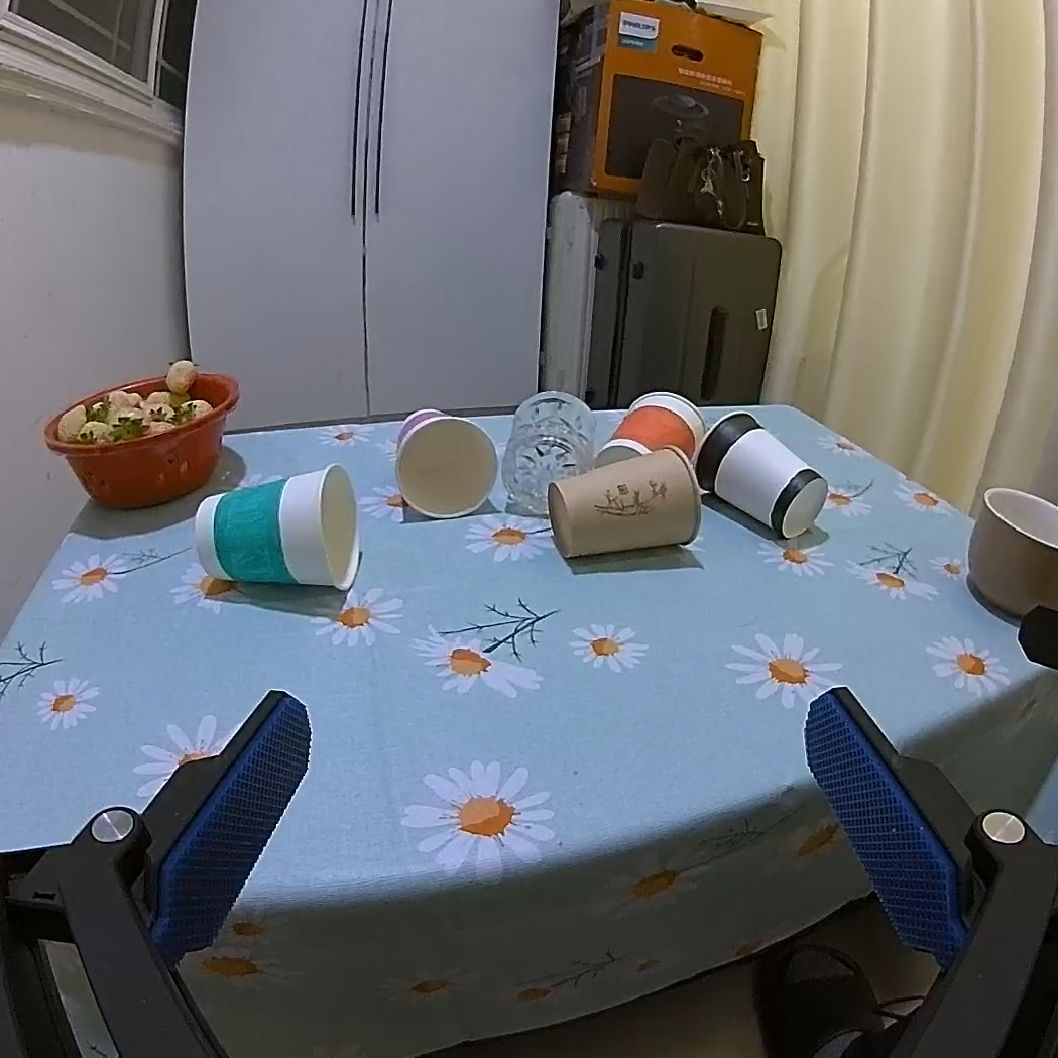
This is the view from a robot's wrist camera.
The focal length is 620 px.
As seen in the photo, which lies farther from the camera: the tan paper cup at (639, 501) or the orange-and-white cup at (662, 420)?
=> The orange-and-white cup is more distant.
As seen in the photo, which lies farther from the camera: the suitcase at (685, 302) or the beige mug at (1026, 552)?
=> The suitcase is more distant.
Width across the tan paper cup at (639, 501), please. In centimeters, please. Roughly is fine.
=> Maybe 6 centimeters.
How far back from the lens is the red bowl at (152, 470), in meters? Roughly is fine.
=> It's 0.41 meters away.
